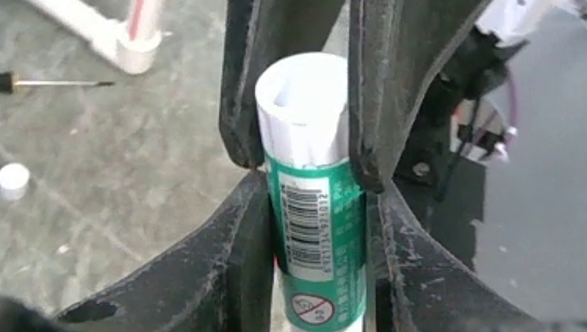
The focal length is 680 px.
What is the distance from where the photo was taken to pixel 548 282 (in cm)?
64.6

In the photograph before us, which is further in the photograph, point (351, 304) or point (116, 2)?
point (116, 2)

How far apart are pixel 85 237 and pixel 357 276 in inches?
16.18

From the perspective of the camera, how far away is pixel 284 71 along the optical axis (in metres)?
0.117

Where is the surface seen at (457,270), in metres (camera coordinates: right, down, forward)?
(0.022, 0.014, 0.091)

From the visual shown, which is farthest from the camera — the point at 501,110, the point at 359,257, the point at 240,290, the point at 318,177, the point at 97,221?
the point at 501,110

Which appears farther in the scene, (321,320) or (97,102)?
(97,102)

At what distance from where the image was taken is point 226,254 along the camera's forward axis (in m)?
0.099

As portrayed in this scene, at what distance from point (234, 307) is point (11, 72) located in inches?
19.80

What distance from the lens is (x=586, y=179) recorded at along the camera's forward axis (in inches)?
28.84

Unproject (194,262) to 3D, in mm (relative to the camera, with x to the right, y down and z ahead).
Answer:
(-13, 13, 96)

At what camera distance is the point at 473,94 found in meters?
0.618

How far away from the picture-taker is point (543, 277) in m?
0.647

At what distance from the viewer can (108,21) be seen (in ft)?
1.904

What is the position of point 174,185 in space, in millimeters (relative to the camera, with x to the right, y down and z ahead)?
(-95, 15, 563)

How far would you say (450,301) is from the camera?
8.0 centimetres

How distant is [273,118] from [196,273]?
0.031m

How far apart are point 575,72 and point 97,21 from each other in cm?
57.2

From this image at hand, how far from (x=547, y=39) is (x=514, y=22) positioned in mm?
324

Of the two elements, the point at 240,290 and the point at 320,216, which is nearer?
the point at 240,290

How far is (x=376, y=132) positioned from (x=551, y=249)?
2.011 feet

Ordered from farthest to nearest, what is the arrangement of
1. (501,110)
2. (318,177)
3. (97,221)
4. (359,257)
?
(501,110)
(97,221)
(359,257)
(318,177)

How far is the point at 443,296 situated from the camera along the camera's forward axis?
8.2cm
